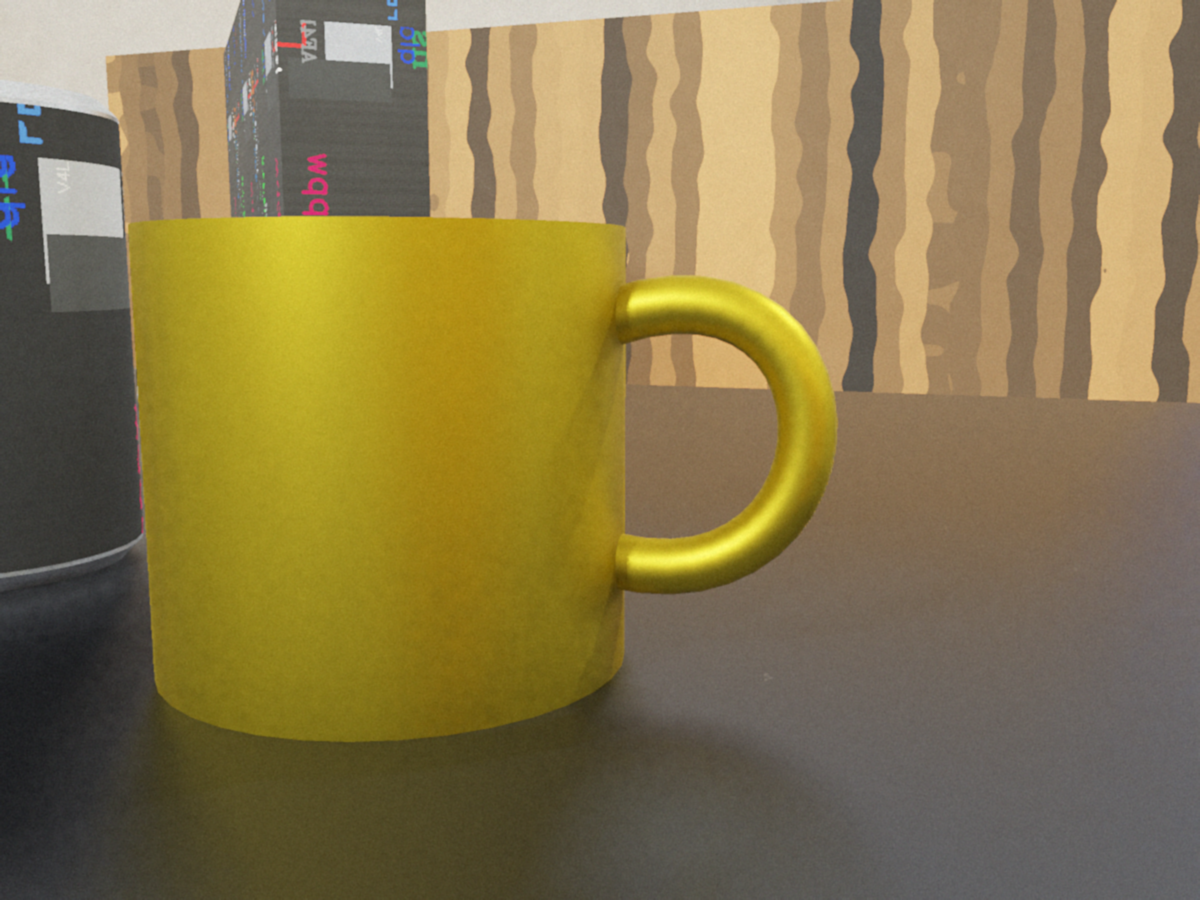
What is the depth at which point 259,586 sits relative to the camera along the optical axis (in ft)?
0.576

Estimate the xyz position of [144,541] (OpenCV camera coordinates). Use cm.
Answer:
(-11.9, 2.4, 30.9)

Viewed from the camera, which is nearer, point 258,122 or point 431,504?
point 431,504

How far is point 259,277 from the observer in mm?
168

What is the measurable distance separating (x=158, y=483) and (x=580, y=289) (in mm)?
73

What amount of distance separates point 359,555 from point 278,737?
0.032 m

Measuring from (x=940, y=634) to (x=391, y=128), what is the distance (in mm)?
286

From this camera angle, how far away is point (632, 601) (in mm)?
252

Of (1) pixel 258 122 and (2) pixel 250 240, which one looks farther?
(1) pixel 258 122

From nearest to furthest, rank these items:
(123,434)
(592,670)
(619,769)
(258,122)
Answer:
1. (619,769)
2. (592,670)
3. (123,434)
4. (258,122)

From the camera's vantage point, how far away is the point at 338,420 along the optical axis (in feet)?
0.556

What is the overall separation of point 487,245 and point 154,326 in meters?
0.054

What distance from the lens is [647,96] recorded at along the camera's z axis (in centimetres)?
105.1

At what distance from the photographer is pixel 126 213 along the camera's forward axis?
1256 mm

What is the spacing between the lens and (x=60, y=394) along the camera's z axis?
261mm

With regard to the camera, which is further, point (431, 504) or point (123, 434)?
point (123, 434)

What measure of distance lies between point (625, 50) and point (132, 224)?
3.048 feet

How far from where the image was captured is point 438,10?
3.612m

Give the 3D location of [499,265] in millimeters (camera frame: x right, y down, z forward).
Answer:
(-15, -27, 173)

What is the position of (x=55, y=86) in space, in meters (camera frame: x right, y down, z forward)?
(-1.444, -0.964, 3.124)

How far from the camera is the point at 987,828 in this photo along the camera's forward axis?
0.490ft

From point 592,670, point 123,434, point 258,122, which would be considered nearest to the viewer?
point 592,670

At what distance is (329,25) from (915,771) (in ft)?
1.128
